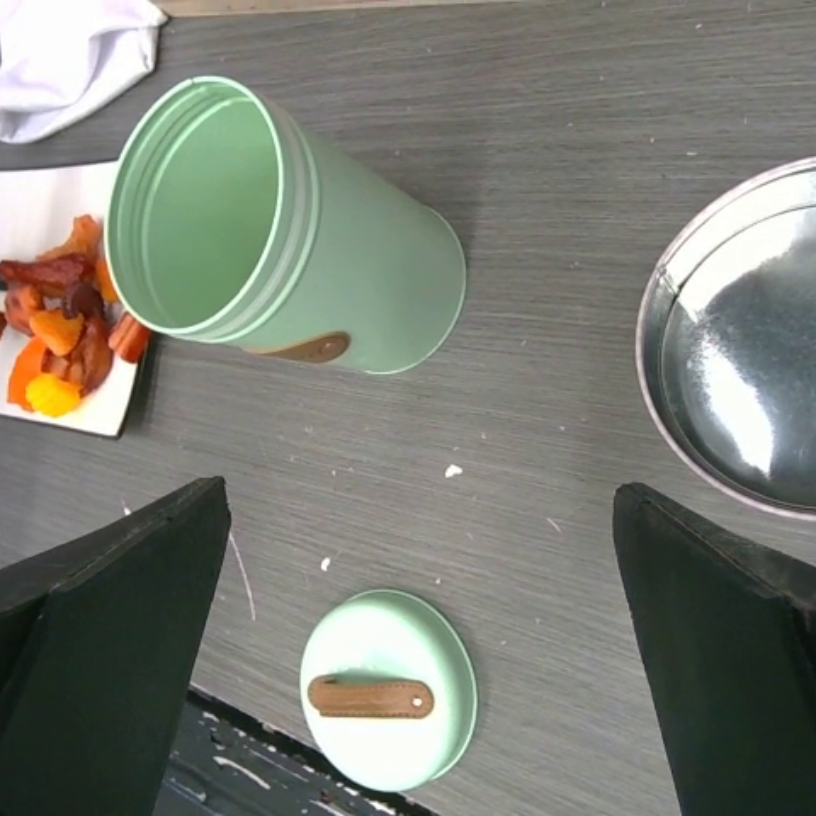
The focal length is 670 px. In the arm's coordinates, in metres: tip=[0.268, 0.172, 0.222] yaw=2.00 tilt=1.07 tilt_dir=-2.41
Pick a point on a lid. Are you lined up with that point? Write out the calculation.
Lid: at (390, 696)
Spot straight below the gripper: (627, 493)
Gap right in the picture ≈ -0.122 m
Gap up in the picture ≈ -0.108 m
Picture right, in the arm's axes = (cos(yaw), sin(yaw)) = (cos(2.00), sin(2.00)) = (-0.416, 0.909)
Picture up, in the arm's axes = (-sin(yaw), cos(yaw)) = (-0.909, -0.416)
Move = gap right * picture right + gap up * picture up = -0.122 * (-0.416, 0.909) + (-0.108) * (-0.909, -0.416) = (0.149, -0.066) m
Goal = tip + move = (0.268, 0.172) + (0.149, -0.066) = (0.417, 0.106) m
Distance to move = sqrt(0.149^2 + (-0.066)^2) = 0.163 m
Lined up (within 0.02 m)? 0.163 >= 0.02, so no
